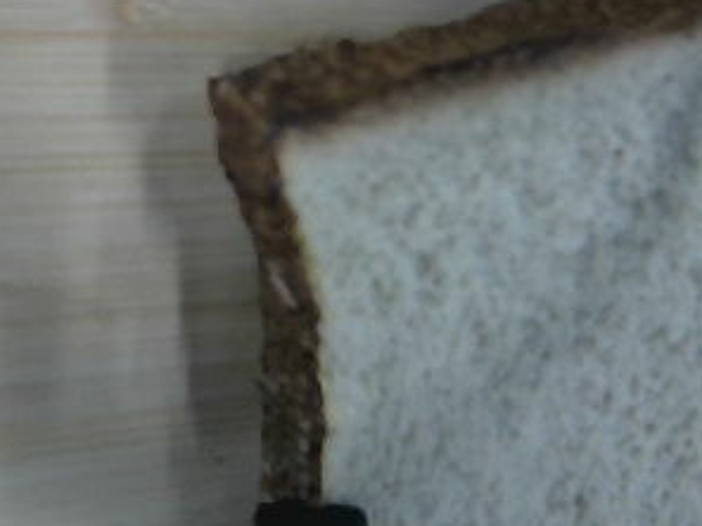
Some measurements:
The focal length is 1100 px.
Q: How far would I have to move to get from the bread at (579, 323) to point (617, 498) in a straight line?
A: 3.4 cm
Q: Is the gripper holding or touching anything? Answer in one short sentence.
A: A black tip, probably the gripper's, is at the edge of what looks like a slice of bread, but it isn't clear whether it is gripping it.
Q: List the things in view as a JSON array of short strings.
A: ["slice of bread with brown crust", "pale wooden surface", "black tip at the bottom edge"]
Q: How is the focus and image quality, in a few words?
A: Soft, slightly blurry and low in detail
